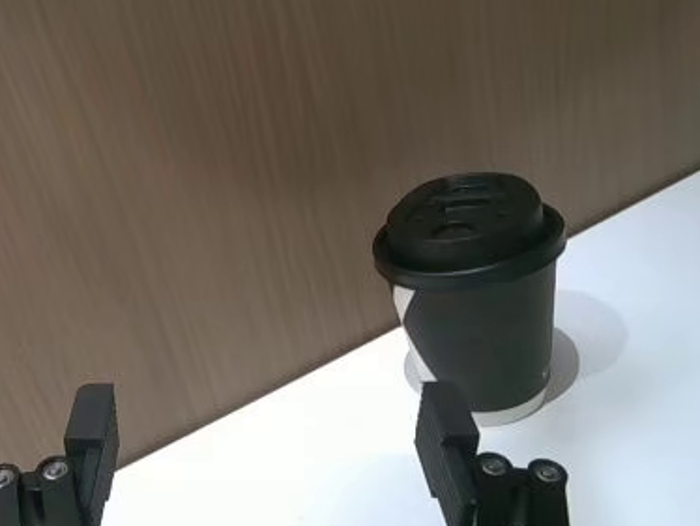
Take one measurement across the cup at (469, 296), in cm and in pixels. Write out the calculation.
Actual size ≈ 7.5 cm
Endpoints: (392, 288), (552, 306)
Apparent size = √((552 − 392)² + (306 − 288)²) = 161 px
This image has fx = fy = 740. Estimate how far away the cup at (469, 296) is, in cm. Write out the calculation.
Distance from the camera = focal length × actual size / apparent size = 740 × 7.5 / 161 = 34.5 cm
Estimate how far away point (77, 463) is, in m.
0.16
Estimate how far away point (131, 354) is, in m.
0.41
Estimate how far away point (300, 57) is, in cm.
39.5
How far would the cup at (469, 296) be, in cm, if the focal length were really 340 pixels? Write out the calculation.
Distance from the camera = focal length × actual size / apparent size = 340 × 7.5 / 161 = 15.8 cm
